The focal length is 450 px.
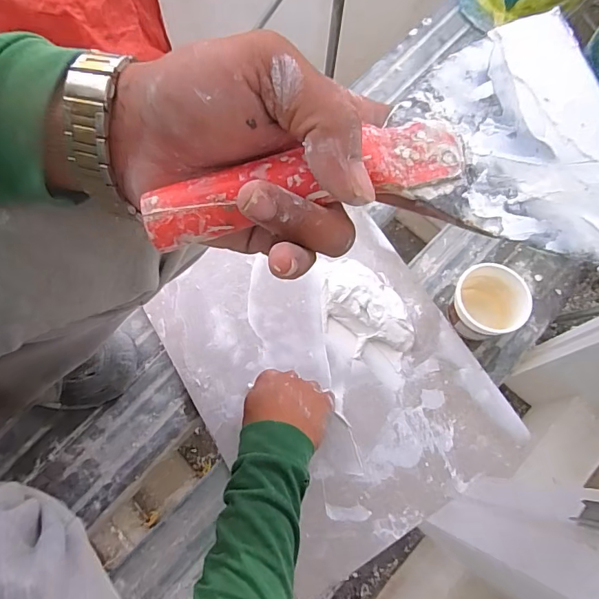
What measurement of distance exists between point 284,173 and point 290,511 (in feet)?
0.96

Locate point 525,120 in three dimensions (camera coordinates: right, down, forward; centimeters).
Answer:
(10.0, -7.9, 20.0)

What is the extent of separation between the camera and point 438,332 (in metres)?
0.63

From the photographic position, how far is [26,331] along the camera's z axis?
0.31 meters

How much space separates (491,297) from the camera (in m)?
0.63

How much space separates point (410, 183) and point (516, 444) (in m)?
0.51

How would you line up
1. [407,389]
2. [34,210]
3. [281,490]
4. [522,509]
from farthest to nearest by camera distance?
[522,509] → [407,389] → [281,490] → [34,210]

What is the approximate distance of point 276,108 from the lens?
165 mm

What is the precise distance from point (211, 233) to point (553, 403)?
1.97 m

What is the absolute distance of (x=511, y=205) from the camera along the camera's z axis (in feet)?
0.60

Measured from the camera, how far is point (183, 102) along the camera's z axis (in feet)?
0.54

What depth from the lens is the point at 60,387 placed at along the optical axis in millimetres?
556

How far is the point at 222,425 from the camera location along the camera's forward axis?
0.58 metres

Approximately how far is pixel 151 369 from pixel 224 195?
491mm

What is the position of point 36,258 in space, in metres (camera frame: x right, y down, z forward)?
(-0.154, -0.024, 0.266)

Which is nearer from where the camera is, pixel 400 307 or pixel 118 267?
pixel 118 267

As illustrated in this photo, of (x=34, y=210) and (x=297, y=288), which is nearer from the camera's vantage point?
(x=34, y=210)

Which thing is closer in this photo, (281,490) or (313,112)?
(313,112)

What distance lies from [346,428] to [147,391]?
26.8cm

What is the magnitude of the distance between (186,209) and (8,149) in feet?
0.31

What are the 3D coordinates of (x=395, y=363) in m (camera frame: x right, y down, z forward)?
(0.129, 0.087, 0.611)

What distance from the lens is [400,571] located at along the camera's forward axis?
1.94m

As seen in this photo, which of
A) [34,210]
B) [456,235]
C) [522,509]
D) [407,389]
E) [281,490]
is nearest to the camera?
[34,210]
